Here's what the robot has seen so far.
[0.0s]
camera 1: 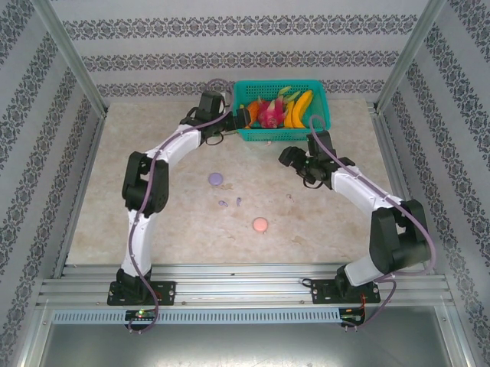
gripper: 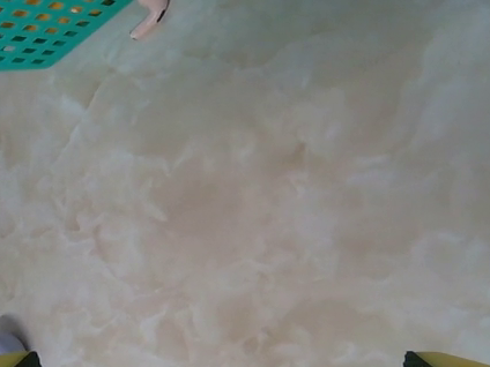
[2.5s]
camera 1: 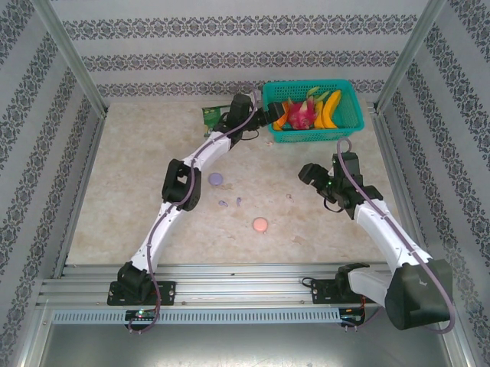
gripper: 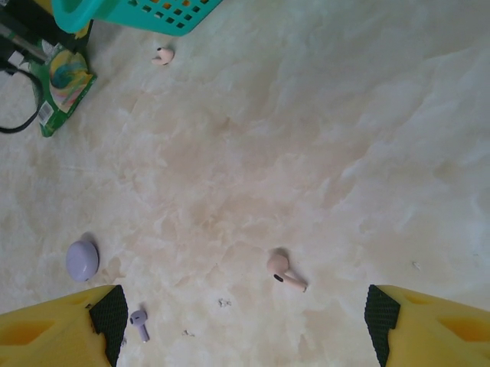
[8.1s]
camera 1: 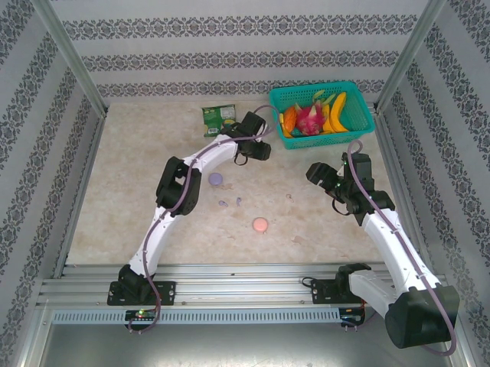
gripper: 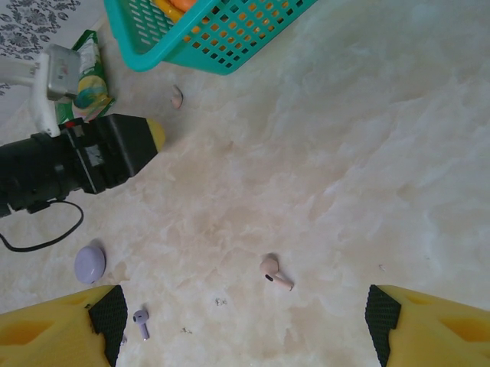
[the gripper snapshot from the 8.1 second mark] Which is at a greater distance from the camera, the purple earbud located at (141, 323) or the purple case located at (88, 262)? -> The purple case.
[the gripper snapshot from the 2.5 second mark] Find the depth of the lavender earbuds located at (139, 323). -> 30.0 cm.
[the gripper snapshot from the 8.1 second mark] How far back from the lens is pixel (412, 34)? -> 23.0 cm.
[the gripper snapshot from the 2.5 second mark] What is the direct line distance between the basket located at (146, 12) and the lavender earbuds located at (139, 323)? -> 28.9 cm.
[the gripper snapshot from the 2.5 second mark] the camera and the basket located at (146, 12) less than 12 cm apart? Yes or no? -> No.
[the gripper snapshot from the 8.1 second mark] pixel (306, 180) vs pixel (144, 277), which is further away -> Pixel (144, 277).
